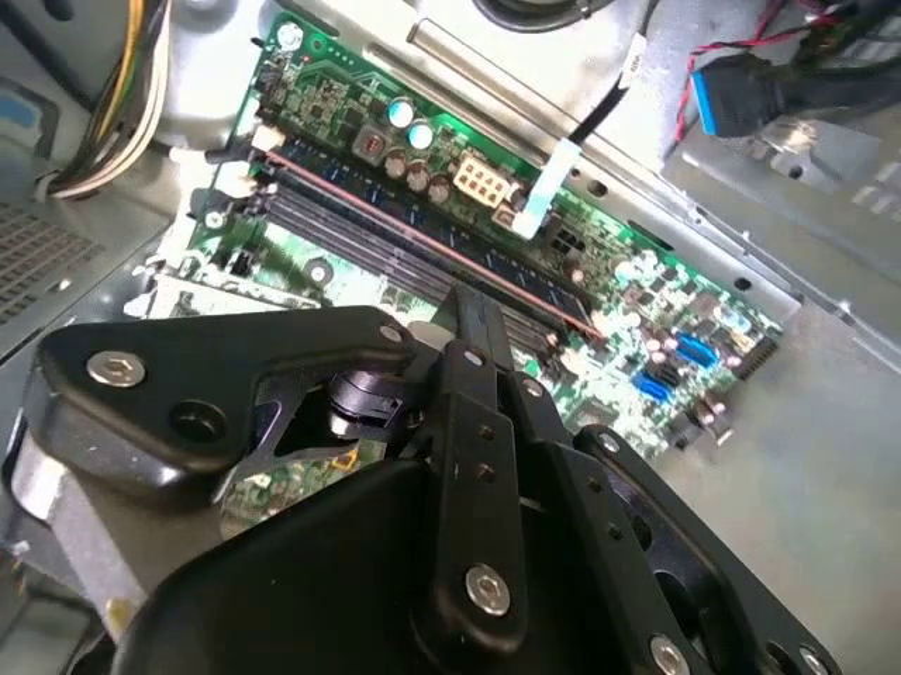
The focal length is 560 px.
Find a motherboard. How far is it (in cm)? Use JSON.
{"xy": [368, 197], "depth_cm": 18.7}
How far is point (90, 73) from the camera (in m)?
0.195
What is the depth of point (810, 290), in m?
0.142
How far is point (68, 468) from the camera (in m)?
0.065
